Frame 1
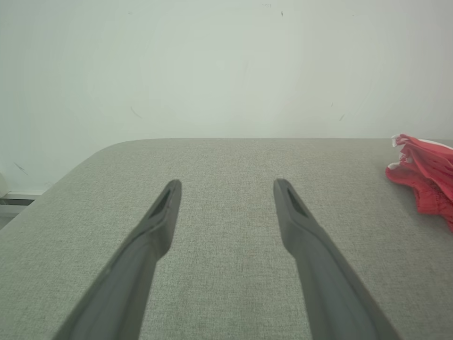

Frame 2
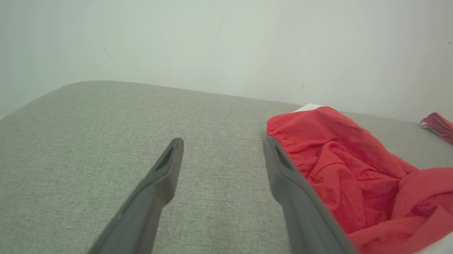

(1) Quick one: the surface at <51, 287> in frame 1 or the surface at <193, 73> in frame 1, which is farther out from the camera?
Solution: the surface at <193, 73> in frame 1
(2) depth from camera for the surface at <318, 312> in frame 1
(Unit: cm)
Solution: roughly 6.3 centimetres
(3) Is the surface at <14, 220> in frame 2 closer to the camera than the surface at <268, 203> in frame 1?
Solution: yes
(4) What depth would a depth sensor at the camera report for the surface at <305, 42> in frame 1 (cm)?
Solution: roughly 57.7 centimetres
